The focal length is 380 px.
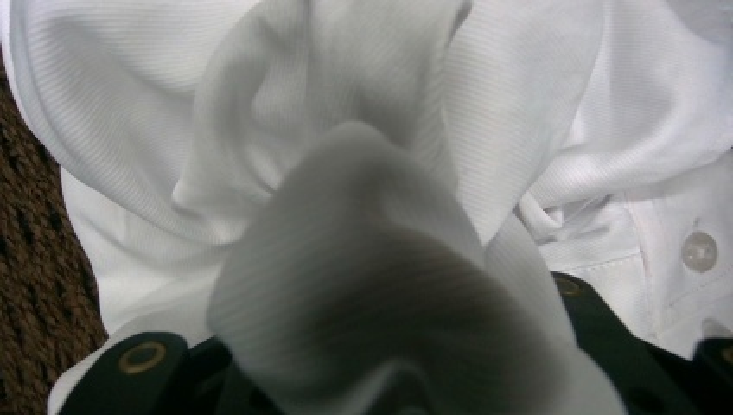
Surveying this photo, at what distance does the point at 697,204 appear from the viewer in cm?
12.2

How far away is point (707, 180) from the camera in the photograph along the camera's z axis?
122mm

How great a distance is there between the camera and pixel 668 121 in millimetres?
101

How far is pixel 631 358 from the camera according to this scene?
6.4cm

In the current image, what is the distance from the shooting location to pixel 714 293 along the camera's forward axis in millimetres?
120

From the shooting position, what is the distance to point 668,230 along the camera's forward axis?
121 millimetres

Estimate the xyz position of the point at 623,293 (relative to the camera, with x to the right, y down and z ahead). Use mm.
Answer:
(79, 26, 115)

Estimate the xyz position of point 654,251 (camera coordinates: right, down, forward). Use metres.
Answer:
(0.093, 0.014, 0.120)

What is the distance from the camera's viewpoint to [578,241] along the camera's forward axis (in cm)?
10.6

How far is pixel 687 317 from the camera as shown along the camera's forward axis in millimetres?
117

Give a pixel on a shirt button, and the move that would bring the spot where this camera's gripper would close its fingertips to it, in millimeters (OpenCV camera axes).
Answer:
(701, 251), offset (99, 7, 7)
